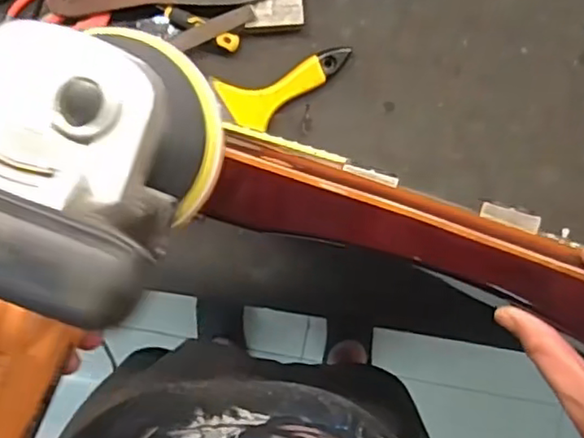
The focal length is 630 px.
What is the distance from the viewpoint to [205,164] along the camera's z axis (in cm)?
35.7

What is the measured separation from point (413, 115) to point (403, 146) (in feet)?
0.11

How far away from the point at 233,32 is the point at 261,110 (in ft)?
0.27

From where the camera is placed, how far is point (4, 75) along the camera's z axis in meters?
0.27

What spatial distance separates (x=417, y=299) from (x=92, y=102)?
3.796ft

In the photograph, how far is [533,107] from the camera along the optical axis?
25.31 inches

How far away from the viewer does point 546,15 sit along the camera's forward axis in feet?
2.09

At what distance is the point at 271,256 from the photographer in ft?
2.11

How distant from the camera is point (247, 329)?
1.41 meters

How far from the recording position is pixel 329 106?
2.123ft

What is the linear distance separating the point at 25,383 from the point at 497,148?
52.9 centimetres

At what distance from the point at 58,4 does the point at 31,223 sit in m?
0.54

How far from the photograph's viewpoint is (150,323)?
1384 millimetres

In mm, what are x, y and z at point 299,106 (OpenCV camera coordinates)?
(8, -115, 647)

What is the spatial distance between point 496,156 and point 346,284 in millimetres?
765

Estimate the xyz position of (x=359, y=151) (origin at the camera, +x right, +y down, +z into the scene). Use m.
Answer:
(0.070, -0.070, 0.648)

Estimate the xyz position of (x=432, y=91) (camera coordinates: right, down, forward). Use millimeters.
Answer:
(145, -131, 644)

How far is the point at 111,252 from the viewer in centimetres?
18.2
